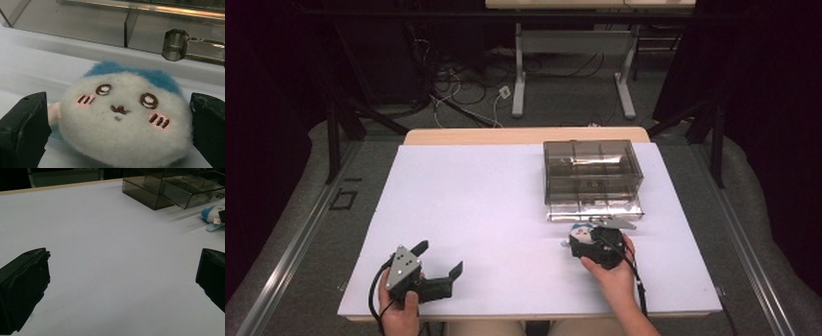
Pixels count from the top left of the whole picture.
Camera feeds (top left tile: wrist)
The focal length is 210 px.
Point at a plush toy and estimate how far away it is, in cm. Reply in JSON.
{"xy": [122, 121], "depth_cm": 8.8}
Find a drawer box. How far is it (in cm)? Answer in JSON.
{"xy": [165, 20], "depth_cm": 8.6}
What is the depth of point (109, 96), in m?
0.095
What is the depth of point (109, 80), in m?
0.101
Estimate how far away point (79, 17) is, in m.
0.101
